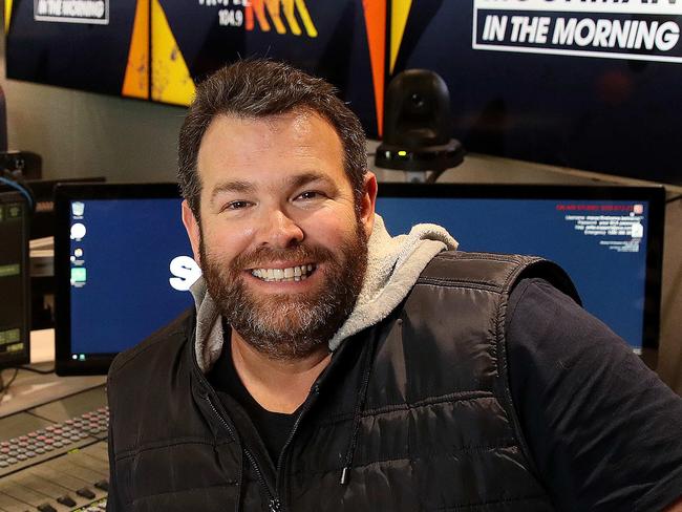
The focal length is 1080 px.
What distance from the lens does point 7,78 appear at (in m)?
5.24

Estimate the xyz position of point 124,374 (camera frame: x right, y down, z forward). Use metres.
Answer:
(-0.31, 0.17, 1.56)

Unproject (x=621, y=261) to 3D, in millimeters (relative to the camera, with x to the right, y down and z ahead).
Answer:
(569, 12, 2188)

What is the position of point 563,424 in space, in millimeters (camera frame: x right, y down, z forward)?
(244, 184, 1182)

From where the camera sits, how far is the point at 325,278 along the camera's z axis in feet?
4.43

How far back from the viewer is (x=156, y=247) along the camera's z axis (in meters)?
2.23

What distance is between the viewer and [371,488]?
4.28 feet

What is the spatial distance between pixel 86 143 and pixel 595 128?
2950 mm

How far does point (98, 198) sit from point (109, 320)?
25 centimetres

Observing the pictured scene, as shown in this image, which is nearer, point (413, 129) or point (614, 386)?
point (614, 386)

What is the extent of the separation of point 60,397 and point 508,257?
137 cm

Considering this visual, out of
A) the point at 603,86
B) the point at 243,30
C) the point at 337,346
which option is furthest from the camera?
the point at 243,30

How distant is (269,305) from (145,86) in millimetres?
3082

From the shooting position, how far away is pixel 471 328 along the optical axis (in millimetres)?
1298

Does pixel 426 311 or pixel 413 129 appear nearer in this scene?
pixel 426 311

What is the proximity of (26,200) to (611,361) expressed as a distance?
4.82 ft

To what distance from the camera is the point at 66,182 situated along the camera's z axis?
95.6 inches

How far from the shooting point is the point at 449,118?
2596 millimetres

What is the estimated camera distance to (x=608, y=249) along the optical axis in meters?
2.19

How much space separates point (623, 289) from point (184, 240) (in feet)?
2.97

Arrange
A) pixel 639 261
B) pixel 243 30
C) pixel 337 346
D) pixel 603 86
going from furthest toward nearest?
1. pixel 243 30
2. pixel 603 86
3. pixel 639 261
4. pixel 337 346

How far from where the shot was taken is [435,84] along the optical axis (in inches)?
101

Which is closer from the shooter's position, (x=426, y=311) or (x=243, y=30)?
(x=426, y=311)
